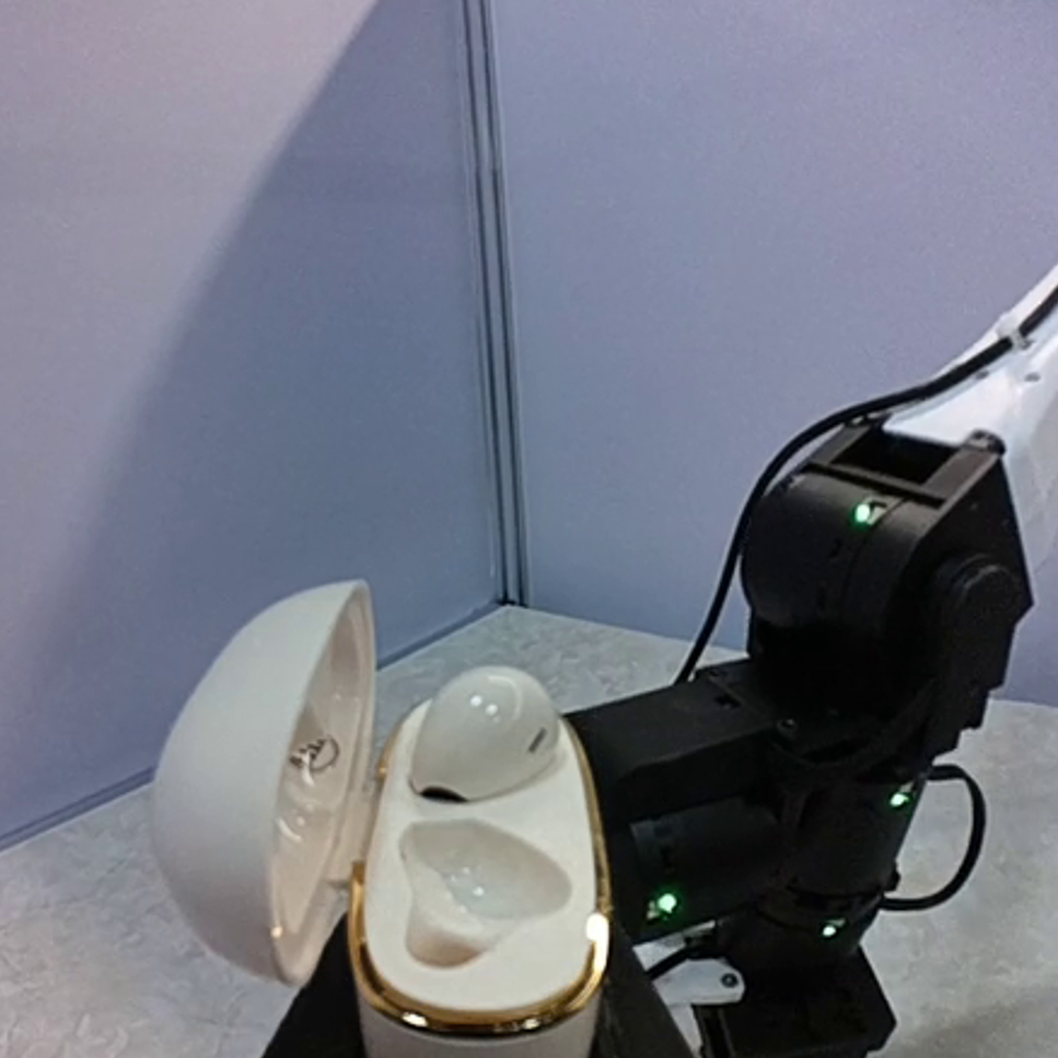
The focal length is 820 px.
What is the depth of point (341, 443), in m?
0.812
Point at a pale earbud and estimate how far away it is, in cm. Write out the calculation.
Position in the image: (489, 730)
Edges: (419, 734), (559, 734)
Apparent span = 559 − 419 = 140 px
Actual span ≈ 1.5 cm
Depth = focal length × actual span / apparent span = 820 × 1.5 / 140 = 8.8 cm
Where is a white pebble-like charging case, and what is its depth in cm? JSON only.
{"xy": [472, 904], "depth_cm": 6.8}
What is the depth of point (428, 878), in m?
0.071
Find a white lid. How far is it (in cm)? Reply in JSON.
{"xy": [264, 766], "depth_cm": 7.1}
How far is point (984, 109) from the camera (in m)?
0.580
